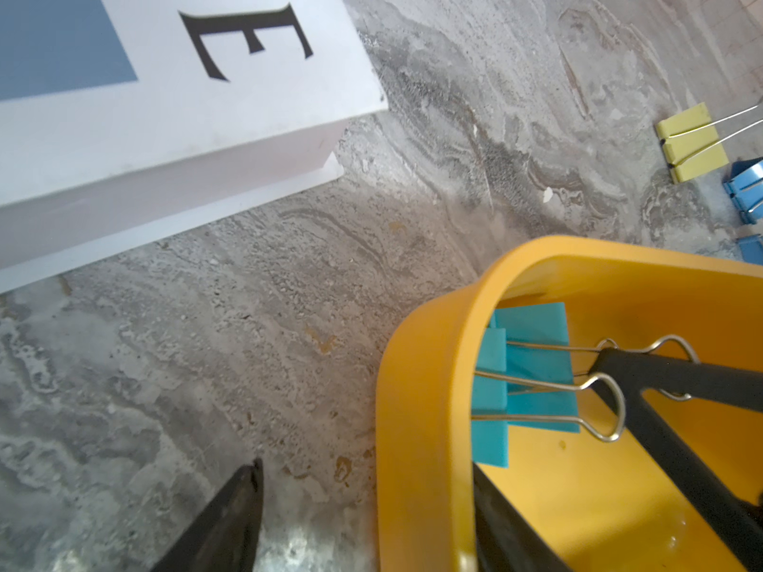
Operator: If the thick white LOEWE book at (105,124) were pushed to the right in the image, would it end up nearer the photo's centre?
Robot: yes
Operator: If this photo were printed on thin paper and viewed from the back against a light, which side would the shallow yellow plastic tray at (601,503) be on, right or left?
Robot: left
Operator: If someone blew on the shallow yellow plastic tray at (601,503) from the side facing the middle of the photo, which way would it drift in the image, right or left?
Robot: right
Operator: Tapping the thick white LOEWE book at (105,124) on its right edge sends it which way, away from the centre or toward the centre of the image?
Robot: away from the centre
